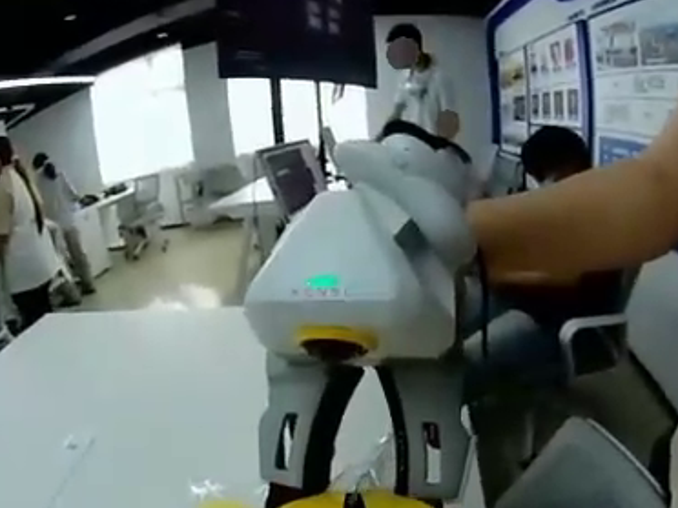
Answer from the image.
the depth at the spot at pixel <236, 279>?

about 10.6 ft

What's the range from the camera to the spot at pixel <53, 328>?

about 2.9 ft

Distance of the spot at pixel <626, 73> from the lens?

about 4.7 ft

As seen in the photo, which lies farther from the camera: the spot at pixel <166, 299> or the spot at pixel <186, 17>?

the spot at pixel <186, 17>

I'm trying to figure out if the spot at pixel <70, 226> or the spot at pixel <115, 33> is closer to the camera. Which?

the spot at pixel <70, 226>

